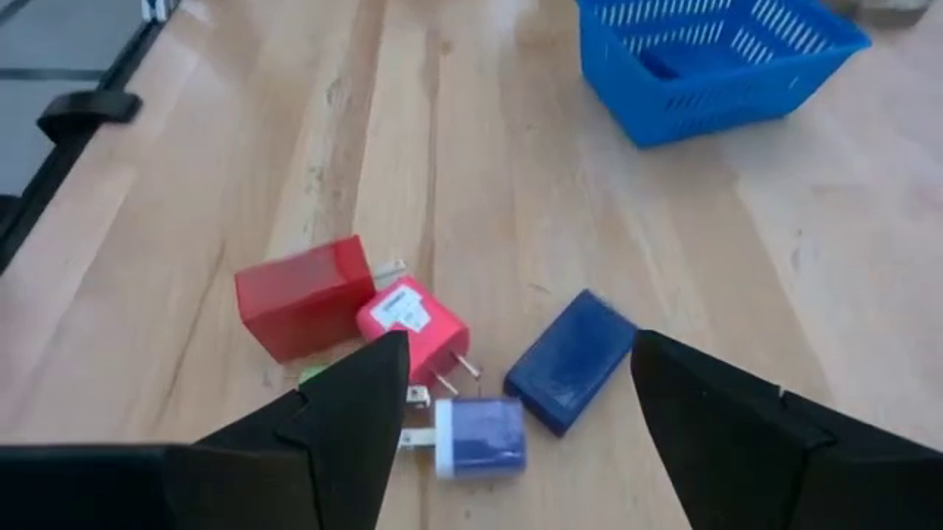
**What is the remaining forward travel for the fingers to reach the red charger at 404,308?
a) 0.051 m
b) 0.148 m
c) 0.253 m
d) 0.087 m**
d) 0.087 m

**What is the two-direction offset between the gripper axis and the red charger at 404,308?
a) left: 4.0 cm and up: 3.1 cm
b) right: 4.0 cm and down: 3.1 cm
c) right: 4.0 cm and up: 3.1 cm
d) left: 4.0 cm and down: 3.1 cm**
d) left: 4.0 cm and down: 3.1 cm

